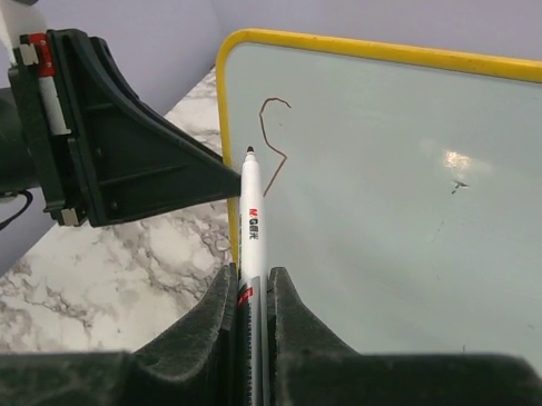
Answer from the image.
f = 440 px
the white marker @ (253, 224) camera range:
158 millimeters
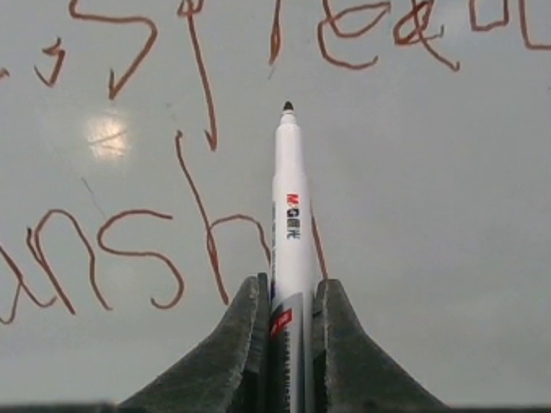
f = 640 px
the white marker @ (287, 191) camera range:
163 millimeters
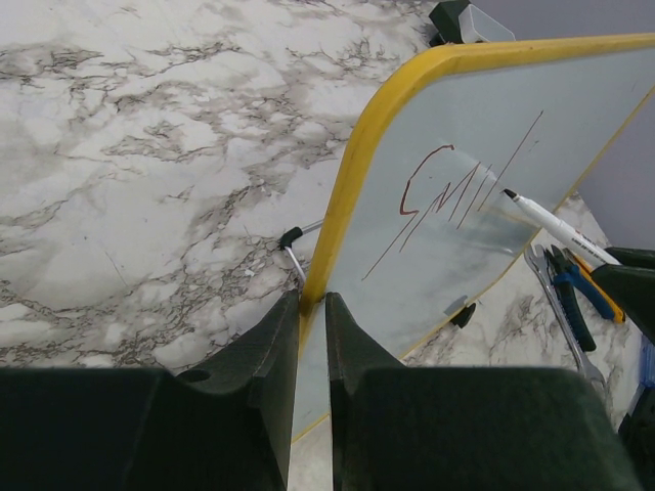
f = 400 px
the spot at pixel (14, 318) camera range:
253 millimeters
